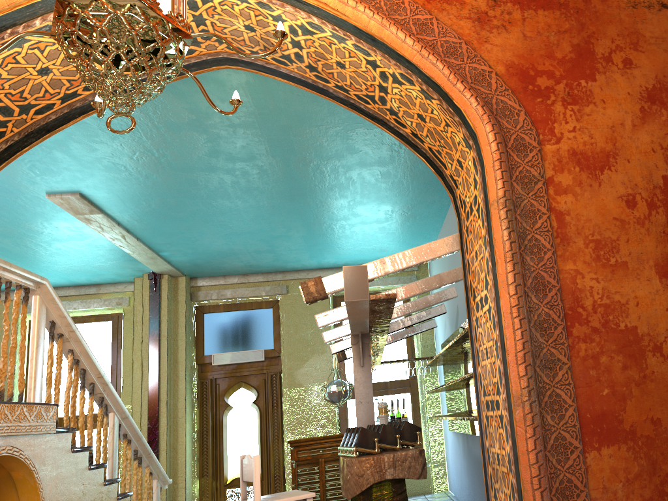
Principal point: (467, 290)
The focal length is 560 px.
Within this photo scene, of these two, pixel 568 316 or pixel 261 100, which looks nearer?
pixel 568 316

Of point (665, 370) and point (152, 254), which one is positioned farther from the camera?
point (152, 254)

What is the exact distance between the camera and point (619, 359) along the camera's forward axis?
3.27 metres

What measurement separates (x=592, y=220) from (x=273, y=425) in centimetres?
858

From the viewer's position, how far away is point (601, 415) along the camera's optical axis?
317 centimetres

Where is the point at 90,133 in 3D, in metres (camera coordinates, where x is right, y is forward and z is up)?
(-3.59, 5.24, 1.48)

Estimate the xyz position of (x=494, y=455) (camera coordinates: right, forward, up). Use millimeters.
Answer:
(194, 3709, -1104)

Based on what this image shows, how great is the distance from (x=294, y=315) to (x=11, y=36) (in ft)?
24.9

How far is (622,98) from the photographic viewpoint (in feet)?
12.0

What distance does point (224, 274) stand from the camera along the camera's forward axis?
10394 mm

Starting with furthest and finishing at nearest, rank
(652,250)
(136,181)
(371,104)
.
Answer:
(136,181) > (371,104) > (652,250)

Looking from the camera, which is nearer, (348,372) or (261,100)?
(261,100)

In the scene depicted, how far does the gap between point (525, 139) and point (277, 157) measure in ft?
12.1

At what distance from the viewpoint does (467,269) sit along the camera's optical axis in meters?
4.21

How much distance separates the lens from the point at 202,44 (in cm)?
412

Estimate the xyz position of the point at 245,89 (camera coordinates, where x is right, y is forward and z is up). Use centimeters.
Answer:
(-198, 486, 175)

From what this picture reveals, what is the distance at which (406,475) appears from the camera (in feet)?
13.5

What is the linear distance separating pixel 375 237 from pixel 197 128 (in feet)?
13.5

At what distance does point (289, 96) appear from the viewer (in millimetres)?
5036

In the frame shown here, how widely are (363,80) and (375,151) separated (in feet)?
7.43

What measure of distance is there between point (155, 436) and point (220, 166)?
17.7ft

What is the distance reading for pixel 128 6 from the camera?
2.07 metres

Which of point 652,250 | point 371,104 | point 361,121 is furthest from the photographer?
point 361,121
